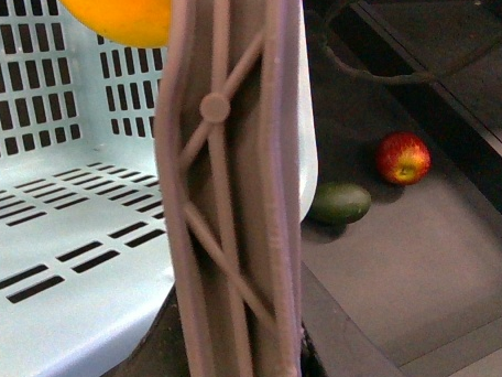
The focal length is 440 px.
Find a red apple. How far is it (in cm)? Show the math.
Position in the image: (403, 158)
Edge pixels: (375, 158), (430, 158)
Apparent span = 430 − 375 = 55 px
Physical span ≈ 8.2 cm
Distance = focal length × physical span ÷ apparent span = 440 × 8.2 ÷ 55 = 65.6 cm
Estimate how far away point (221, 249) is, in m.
0.07
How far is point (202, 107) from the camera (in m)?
0.07
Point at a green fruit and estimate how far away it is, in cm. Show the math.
Position in the image: (340, 203)
Edge pixels: (334, 225), (347, 183)
Apparent span = √((347 − 334)² + (225 − 183)²) = 44 px
Physical span ≈ 6.3 cm
Distance = focal length × physical span ÷ apparent span = 440 × 6.3 ÷ 44 = 63.0 cm
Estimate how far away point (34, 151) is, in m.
0.35
